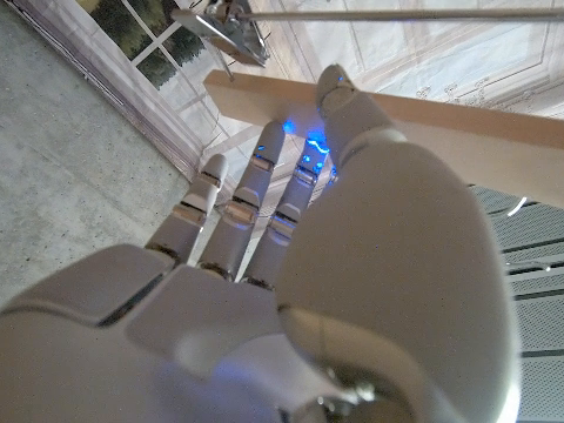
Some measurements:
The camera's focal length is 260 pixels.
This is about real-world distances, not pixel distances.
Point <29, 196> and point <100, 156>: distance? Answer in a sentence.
I get 0.176 meters.
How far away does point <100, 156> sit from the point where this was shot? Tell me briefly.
About 0.638 meters from the camera.
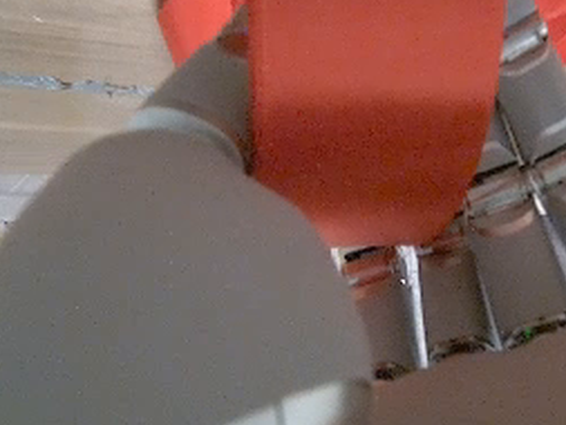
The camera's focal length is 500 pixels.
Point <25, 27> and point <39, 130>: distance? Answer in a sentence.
I get 0.169 meters.
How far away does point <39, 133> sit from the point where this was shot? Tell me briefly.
About 0.411 meters from the camera.
